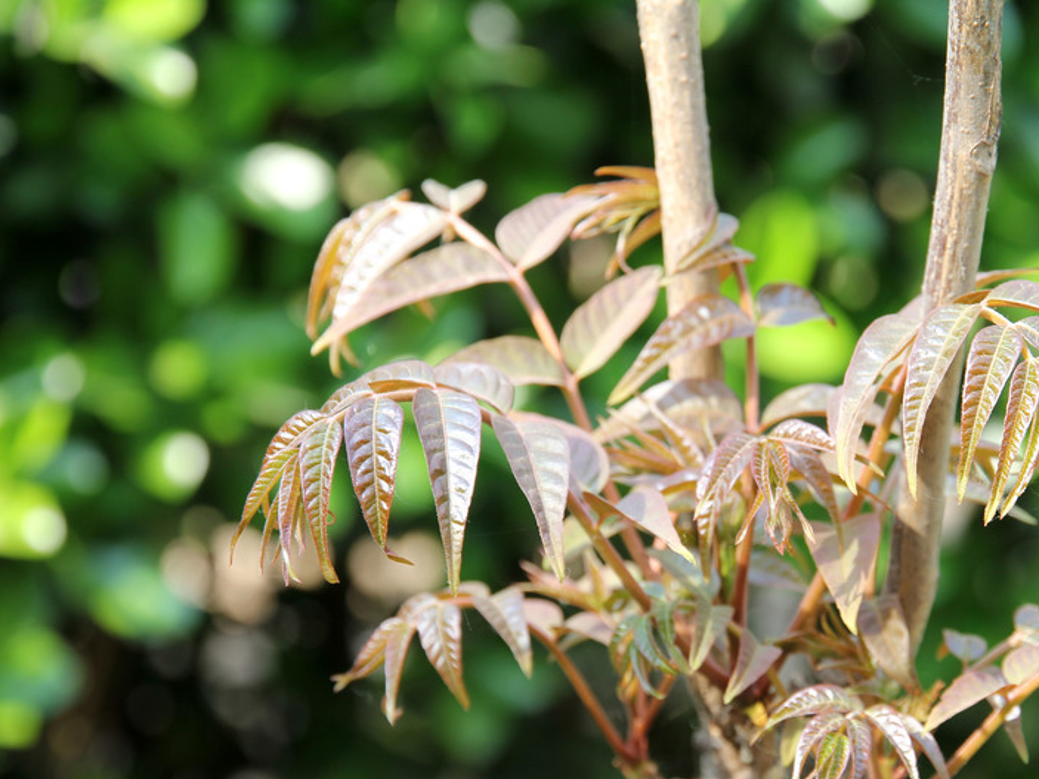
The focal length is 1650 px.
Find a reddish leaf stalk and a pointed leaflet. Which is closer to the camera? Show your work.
Reddish leaf stalk: at (588, 698), depth ≈ 58.5 cm
Pointed leaflet: at (451, 463), depth ≈ 43.5 cm
Comparison: 43.5 < 58.5
Closer to the camera: pointed leaflet
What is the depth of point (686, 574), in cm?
54.8
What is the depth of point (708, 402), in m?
0.555
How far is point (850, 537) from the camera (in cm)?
52.3
